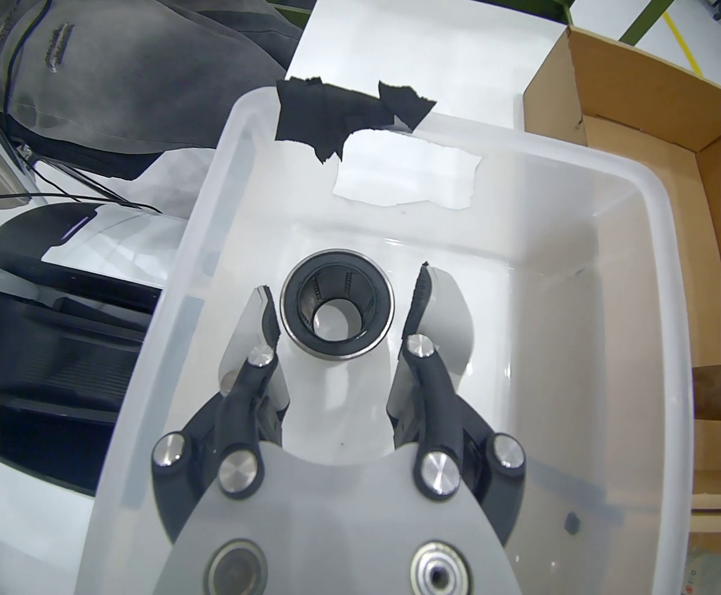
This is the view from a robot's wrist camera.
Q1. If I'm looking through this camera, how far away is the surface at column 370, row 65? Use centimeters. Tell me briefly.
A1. Roughly 26.0 cm from the viewpoint.

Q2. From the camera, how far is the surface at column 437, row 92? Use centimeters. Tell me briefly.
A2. Close to 25.3 cm.

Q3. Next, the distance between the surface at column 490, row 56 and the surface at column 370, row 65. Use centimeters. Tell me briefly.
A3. Roughly 13.3 cm.

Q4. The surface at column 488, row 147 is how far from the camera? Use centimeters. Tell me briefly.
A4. 11.8 cm.

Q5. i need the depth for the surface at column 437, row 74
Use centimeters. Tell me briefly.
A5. 25.9 cm or so.

